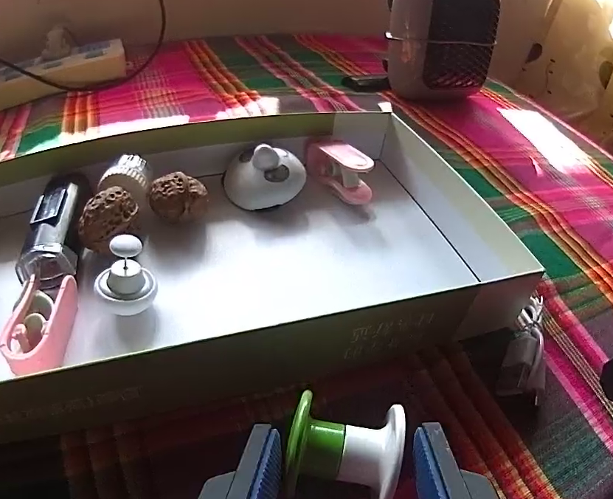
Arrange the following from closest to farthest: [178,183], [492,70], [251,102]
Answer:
[178,183], [251,102], [492,70]

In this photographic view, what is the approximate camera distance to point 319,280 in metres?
0.201

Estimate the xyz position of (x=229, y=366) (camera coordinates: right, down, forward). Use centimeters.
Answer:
(-2.5, 3.6, 13.8)

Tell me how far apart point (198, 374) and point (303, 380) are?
0.041 metres

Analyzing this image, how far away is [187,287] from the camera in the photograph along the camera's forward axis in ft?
0.629

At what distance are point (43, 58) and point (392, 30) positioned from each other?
33.7cm

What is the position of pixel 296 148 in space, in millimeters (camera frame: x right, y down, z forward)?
(-6, -60, 264)

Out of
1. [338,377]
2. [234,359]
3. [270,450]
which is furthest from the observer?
[338,377]

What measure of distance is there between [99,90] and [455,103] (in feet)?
1.092

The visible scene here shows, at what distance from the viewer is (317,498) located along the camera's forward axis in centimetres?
12.8

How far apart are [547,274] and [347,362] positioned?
0.136 meters

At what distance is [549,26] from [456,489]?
0.838 meters

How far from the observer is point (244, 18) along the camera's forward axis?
0.521m

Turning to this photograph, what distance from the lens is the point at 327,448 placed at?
0.116 metres

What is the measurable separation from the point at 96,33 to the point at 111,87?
0.157 meters

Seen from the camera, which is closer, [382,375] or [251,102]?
[382,375]

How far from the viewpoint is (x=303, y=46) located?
1.668 feet

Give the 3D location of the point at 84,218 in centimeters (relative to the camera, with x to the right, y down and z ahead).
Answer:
(-9.8, -1.7, 18.5)

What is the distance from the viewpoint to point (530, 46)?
0.695 m

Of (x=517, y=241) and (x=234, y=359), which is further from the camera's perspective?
(x=517, y=241)

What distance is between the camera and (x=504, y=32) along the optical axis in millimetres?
659

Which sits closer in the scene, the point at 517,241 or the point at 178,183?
the point at 517,241

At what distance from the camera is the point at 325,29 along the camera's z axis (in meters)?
0.570
